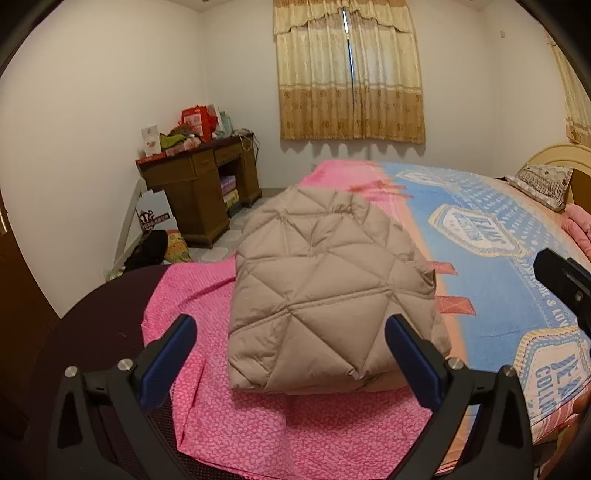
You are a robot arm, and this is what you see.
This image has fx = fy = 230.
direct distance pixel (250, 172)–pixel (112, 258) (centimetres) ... 151
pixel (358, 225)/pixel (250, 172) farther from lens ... pixel (250, 172)
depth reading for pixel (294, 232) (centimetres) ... 29
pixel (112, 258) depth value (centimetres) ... 127
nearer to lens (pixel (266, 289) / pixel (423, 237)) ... pixel (266, 289)
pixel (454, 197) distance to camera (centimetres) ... 72
